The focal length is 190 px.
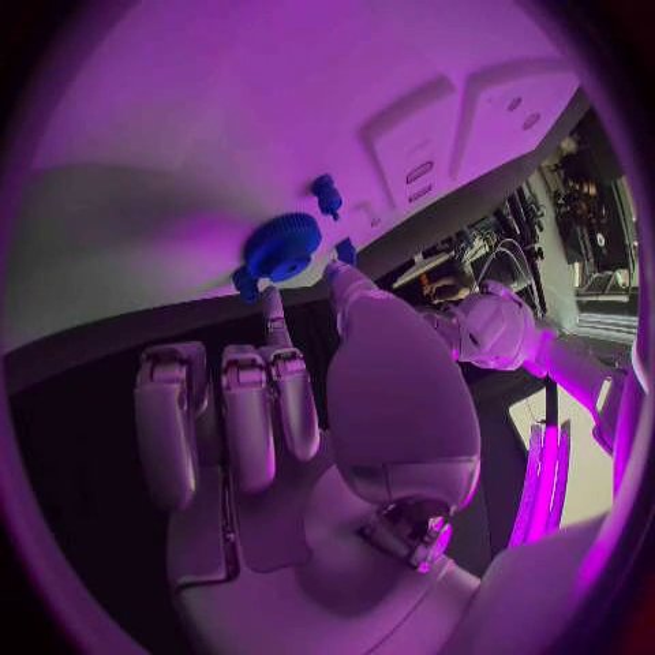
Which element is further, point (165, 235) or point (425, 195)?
point (425, 195)

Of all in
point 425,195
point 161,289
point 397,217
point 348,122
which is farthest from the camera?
point 397,217

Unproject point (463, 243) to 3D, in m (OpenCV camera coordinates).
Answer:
(0.986, -0.472, 1.016)

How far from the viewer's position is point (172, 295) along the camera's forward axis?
0.369ft

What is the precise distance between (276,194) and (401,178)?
8.8 cm

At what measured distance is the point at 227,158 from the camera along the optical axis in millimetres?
54

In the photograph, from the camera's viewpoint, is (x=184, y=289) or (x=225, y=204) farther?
(x=184, y=289)

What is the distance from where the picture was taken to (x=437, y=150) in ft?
0.28

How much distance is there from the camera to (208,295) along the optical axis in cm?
14.8

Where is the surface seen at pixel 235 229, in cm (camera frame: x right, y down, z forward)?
(-5.1, -4.6, 9.5)

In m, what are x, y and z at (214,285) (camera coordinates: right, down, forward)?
(-0.093, -0.029, 0.141)

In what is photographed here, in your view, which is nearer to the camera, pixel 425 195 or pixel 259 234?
pixel 259 234

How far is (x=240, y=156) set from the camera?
0.184ft

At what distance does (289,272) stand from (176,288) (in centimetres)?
8.9

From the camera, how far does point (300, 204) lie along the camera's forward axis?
0.343 feet

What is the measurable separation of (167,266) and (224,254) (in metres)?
0.04

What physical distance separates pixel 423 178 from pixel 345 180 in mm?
70

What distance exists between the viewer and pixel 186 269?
9.8cm

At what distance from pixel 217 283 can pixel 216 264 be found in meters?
0.03

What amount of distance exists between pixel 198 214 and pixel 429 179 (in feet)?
0.54

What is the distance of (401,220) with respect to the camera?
0.669ft

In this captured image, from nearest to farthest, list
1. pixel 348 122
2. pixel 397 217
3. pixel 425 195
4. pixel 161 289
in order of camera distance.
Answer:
1. pixel 348 122
2. pixel 161 289
3. pixel 425 195
4. pixel 397 217

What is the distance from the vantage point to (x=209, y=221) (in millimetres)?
77
